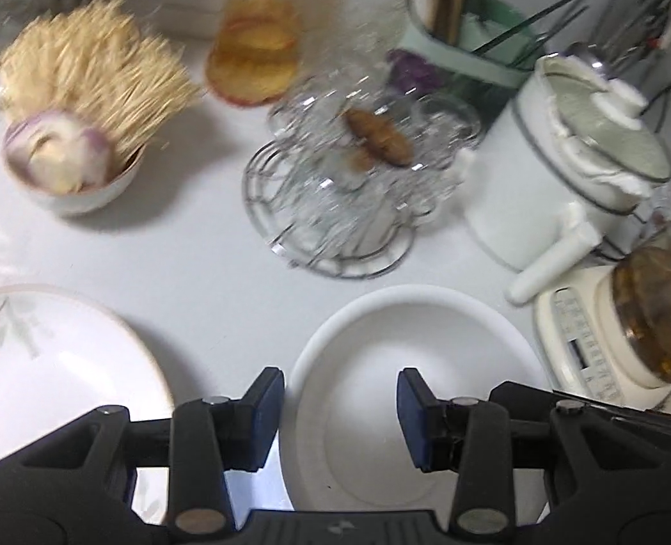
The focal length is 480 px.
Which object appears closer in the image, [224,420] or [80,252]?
[224,420]

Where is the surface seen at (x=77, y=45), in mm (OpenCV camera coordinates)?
(-193, -168, 293)

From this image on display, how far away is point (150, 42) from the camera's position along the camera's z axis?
33.7 centimetres

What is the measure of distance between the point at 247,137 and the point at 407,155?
199 millimetres

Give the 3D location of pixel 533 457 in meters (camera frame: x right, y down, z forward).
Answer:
(0.044, 0.041, 0.096)

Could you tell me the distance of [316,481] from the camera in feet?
0.510

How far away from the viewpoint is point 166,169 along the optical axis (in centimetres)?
40.6

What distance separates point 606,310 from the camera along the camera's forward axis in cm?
44.0

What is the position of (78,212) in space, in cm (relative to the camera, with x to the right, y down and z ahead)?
(-19.3, -4.5, 32.5)

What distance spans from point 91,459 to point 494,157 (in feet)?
1.463

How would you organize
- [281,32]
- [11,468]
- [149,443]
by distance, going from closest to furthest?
[11,468] < [149,443] < [281,32]

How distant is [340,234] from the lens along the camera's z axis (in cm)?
36.3

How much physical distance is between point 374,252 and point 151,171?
0.696 feet

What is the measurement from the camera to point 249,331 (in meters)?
0.358

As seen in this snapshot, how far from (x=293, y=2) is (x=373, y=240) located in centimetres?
23.9

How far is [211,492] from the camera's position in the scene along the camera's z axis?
6.9 centimetres

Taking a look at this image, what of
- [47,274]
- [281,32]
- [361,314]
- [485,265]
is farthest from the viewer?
[485,265]

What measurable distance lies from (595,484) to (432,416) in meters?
0.053

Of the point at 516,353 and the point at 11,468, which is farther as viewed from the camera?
the point at 516,353

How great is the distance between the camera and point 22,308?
10.18 inches

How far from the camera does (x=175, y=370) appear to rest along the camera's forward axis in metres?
0.322

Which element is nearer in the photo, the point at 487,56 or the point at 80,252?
the point at 80,252

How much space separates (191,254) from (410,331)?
236 millimetres
